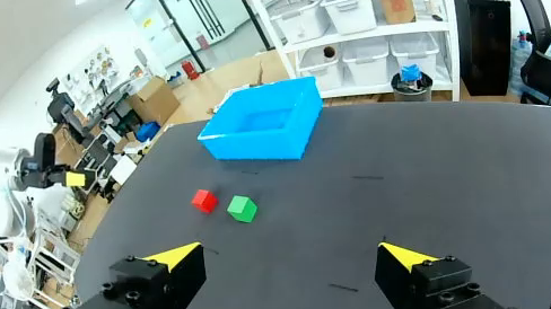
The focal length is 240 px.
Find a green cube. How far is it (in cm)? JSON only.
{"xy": [244, 209], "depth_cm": 35.0}
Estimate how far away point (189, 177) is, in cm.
51.3
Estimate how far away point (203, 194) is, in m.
0.410
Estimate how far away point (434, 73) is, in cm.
124.9
